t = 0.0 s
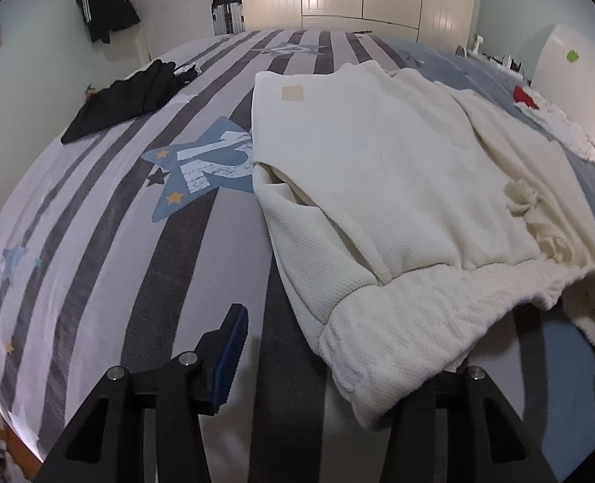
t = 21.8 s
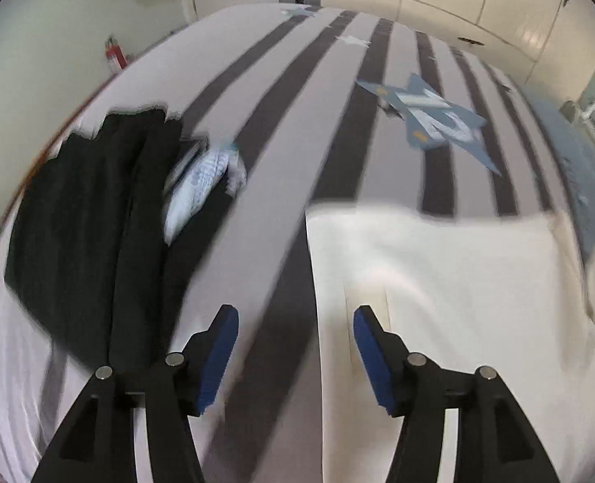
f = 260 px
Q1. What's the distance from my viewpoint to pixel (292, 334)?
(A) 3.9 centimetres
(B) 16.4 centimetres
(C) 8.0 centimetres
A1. B

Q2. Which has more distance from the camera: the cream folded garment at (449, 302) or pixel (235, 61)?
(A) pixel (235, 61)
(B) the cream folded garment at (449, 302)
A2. A

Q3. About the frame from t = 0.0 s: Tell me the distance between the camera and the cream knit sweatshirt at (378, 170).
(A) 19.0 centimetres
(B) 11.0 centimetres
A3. A

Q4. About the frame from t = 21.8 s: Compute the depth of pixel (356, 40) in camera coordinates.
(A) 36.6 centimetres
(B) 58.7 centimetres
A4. A

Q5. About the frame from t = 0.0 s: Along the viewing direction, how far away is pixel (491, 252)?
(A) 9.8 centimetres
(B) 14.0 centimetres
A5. B

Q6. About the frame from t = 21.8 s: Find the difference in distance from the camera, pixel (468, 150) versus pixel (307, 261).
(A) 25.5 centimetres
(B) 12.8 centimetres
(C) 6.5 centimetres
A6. C

